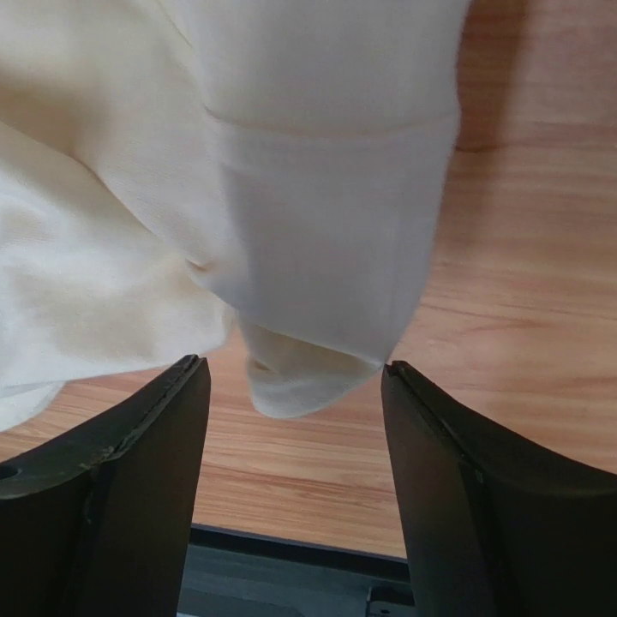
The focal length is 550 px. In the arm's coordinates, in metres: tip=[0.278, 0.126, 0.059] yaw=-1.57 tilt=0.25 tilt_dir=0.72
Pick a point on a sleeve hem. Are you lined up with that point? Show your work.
Sleeve hem: pixel (326, 218)
Going straight down, the gripper lands at: (309, 299)
Error right in the picture ≈ 0.004 m
Error up in the picture ≈ 0.027 m
Picture right, in the arm's axes = (cos(yaw), sin(yaw)) = (cos(-1.57), sin(-1.57)) = (0.001, -1.000)
Picture up, in the arm's axes = (-sin(yaw), cos(yaw)) = (1.000, 0.001)
Move = error right * picture right + error up * picture up = 0.004 * (0.001, -1.000) + 0.027 * (1.000, 0.001) = (0.027, -0.004) m
New position = tip + move = (0.278, 0.126) + (0.027, -0.004) = (0.305, 0.122) m
Length of the move = sqrt(0.027^2 + (-0.004)^2) = 0.027 m
Lined up (within 0.02 m)? 0.027 >= 0.02, so no
